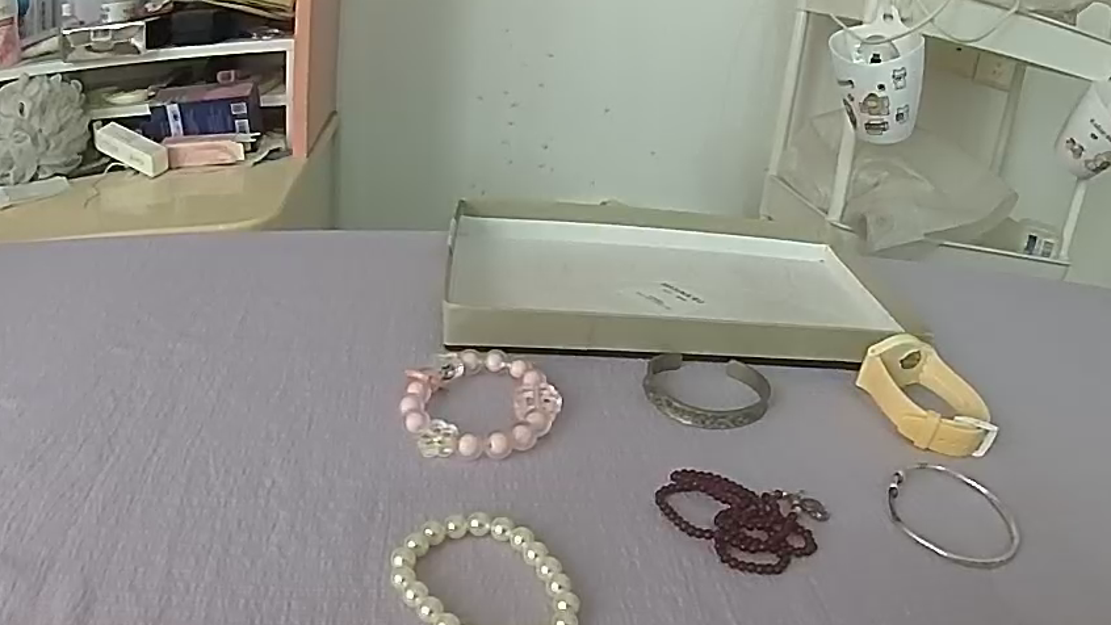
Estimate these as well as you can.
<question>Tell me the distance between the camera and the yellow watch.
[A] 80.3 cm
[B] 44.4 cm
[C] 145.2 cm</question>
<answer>[B]</answer>
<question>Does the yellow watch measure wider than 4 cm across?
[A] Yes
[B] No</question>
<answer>[A]</answer>
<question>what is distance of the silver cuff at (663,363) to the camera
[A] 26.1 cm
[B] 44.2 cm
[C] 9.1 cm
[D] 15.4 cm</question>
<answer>[B]</answer>
